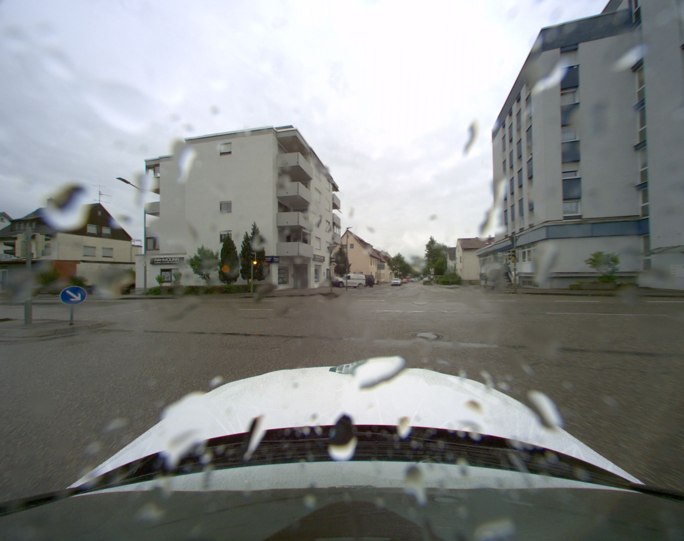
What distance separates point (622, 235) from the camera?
18.1 metres

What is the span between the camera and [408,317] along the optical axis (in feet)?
26.4

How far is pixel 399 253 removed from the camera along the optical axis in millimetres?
62707

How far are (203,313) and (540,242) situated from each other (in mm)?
24443

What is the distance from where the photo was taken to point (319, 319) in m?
8.26

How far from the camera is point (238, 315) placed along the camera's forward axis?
975cm

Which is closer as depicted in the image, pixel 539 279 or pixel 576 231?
pixel 576 231

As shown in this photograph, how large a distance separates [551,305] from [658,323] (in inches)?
134

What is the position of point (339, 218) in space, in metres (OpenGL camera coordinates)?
(-1.12, 7.42, -38.39)

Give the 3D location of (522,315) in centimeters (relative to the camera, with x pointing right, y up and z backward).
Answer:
(547, -142, -798)

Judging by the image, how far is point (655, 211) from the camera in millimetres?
16460

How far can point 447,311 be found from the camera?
9.03 meters

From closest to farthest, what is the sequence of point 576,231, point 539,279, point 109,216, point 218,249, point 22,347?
point 22,347
point 576,231
point 539,279
point 218,249
point 109,216

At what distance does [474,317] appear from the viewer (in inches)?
309

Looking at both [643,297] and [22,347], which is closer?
[22,347]

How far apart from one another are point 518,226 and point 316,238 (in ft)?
67.7

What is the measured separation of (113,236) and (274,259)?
26.6m

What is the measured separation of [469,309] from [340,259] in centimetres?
2711

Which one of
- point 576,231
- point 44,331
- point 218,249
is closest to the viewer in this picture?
point 44,331

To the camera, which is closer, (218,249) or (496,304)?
(496,304)

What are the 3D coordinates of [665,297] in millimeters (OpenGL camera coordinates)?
(14314, -1245, -11493)

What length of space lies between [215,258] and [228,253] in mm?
2282

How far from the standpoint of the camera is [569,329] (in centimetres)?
604
